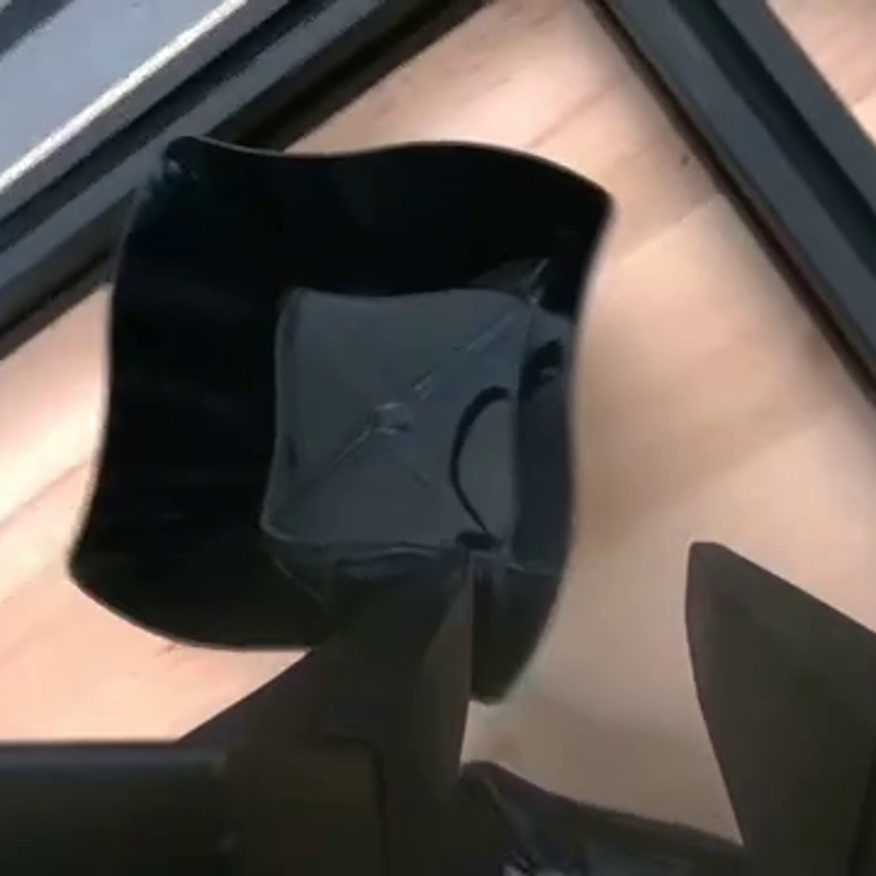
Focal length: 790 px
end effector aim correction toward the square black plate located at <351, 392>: left: 44 mm, then up: 8 mm
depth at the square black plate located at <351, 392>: 163 mm
